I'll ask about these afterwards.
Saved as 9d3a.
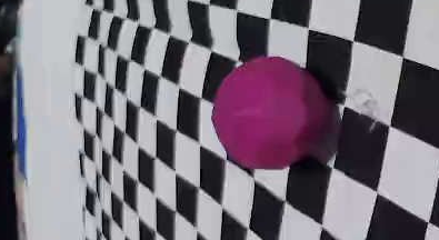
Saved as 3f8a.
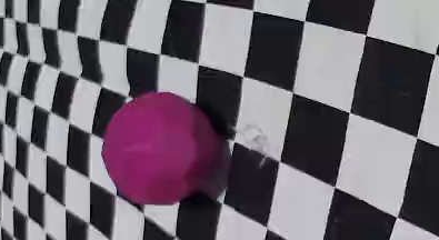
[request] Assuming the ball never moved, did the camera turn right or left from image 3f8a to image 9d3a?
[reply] left
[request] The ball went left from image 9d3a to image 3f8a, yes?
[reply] yes
